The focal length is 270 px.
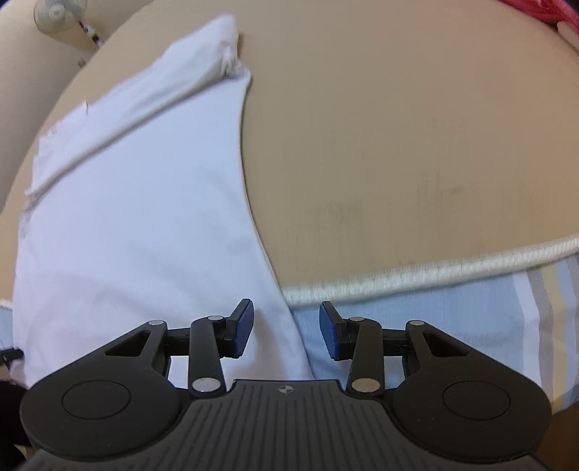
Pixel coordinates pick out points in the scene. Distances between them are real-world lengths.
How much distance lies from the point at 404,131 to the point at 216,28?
33.4cm

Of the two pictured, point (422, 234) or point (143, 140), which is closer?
point (422, 234)

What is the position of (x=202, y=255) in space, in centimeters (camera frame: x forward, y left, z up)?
(19.8, 6.8, -1.0)

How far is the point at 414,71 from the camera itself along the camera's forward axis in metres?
0.22

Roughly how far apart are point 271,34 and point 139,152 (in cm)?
25.7

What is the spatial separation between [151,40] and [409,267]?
2.487ft

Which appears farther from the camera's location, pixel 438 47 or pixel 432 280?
pixel 438 47

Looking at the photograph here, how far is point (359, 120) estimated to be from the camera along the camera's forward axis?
21.1cm

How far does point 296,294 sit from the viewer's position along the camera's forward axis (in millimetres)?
161

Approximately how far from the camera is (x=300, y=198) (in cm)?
19.5

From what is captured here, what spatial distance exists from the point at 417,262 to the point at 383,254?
0.075 feet

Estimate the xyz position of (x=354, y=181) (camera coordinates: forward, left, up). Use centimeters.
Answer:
(19.0, -4.6, 4.5)

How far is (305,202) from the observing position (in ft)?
0.63

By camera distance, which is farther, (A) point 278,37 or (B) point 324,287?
(A) point 278,37

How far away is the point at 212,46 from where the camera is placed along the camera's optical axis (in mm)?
298

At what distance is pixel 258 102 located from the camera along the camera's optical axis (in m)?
0.25

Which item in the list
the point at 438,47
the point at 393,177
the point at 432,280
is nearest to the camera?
the point at 432,280

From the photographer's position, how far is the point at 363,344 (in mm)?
81

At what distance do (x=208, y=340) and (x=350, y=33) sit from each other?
1.259 ft

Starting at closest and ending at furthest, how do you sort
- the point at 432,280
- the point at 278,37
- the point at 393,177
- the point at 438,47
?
the point at 432,280 → the point at 393,177 → the point at 438,47 → the point at 278,37

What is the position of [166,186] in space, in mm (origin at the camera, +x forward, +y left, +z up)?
(234, 118, 54)

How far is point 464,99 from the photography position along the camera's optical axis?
19.6 cm

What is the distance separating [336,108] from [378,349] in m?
0.21
